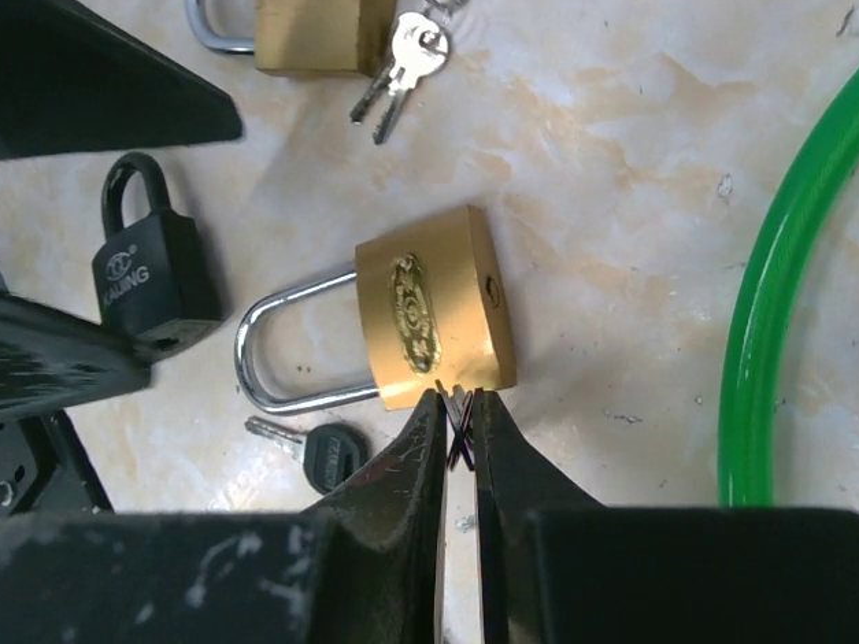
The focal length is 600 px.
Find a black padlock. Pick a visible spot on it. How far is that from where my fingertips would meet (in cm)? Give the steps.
Where the fingertips would meet: at (468, 401), depth: about 14.9 cm
Black padlock: at (151, 267), depth: about 22.8 cm
Ahead = object depth - fingertip depth = 22.8 - 14.9 = 7.9 cm
Right of the fingertips: about -12.5 cm
Down from the fingertips: about -4.0 cm
Distance = sqrt(ahead^2 + right^2 + down^2) = sqrt(7.9^2 + (-12.5)^2 + (-4.0)^2) = 15.3 cm
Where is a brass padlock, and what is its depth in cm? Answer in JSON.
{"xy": [430, 308], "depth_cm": 17.9}
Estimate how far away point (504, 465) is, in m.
0.094
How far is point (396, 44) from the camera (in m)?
0.198
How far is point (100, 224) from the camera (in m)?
0.284
